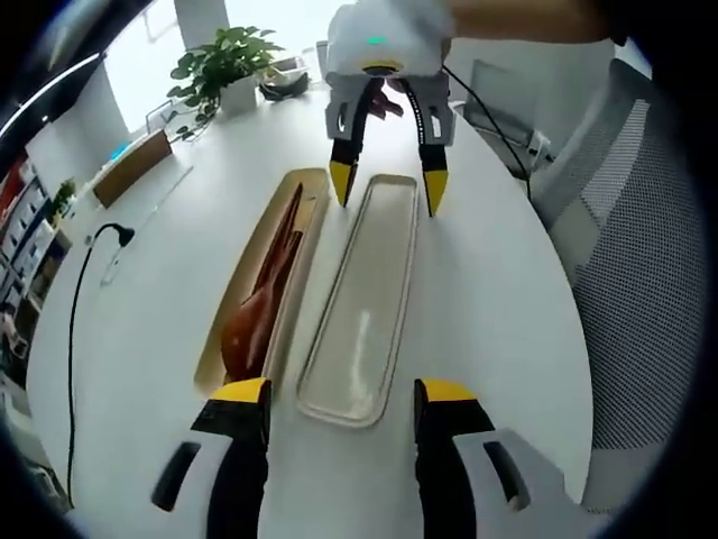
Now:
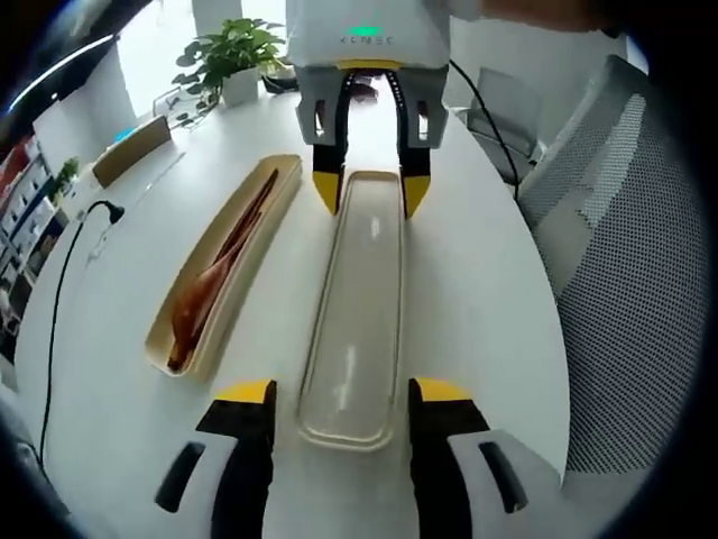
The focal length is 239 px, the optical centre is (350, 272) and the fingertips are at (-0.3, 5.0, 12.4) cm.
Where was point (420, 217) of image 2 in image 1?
[441, 215]
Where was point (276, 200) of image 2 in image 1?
[312, 219]
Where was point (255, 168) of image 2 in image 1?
[280, 184]
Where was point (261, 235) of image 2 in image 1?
[304, 257]
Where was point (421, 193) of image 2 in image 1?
[441, 190]
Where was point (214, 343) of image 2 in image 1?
[275, 373]
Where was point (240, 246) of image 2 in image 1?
[284, 270]
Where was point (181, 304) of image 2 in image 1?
[228, 334]
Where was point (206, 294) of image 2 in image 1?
[255, 322]
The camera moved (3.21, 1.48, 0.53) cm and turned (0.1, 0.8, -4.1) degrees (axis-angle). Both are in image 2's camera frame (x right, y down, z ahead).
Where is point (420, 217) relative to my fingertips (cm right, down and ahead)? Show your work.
Match in image 1: (441, 215)
Lens distortion: too large to triangulate
Depth by eye ≈ 20.1 cm
Right of the camera ≈ 6.1 cm
Down from the camera ≈ -4.9 cm
From the fingertips = (right, down, depth) - fingertips = (6.1, -4.9, 20.1) - (-0.3, 5.0, 12.4) = (6.4, -9.9, 7.7) cm
If I closed now, would that point be between the fingertips? no
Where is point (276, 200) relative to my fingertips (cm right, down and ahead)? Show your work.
Match in image 1: (312, 219)
Lens distortion: too large to triangulate
Depth by eye ≈ 19.4 cm
Right of the camera ≈ -6.5 cm
Down from the camera ≈ -6.2 cm
From the fingertips = (right, down, depth) - fingertips = (-6.5, -6.2, 19.4) - (-0.3, 5.0, 12.4) = (-6.2, -11.2, 7.0) cm
If I closed now, would that point be between the fingertips? no
